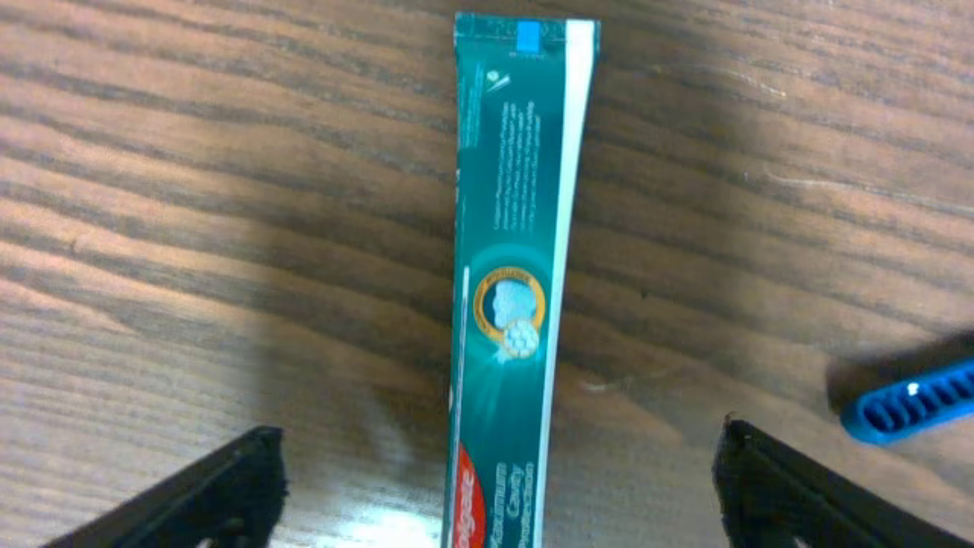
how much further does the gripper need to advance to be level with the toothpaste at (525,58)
roughly 50mm
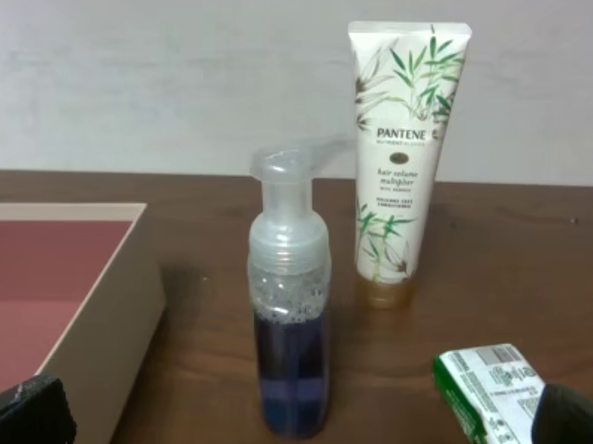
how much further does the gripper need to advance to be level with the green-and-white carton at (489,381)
roughly 155mm
